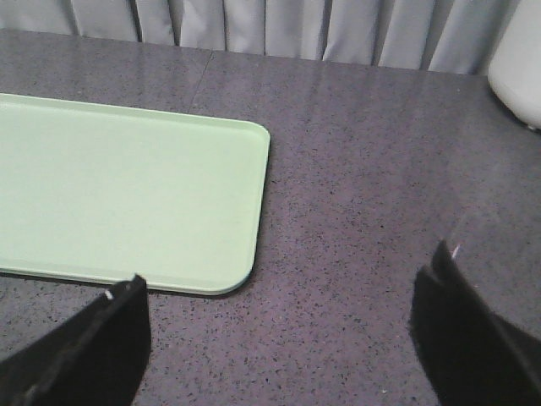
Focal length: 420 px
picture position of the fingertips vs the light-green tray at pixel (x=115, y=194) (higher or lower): lower
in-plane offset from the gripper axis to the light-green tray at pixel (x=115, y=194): 0.159m to the left and 0.078m down
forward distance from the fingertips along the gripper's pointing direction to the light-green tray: 0.295m
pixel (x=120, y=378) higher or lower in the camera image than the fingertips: lower
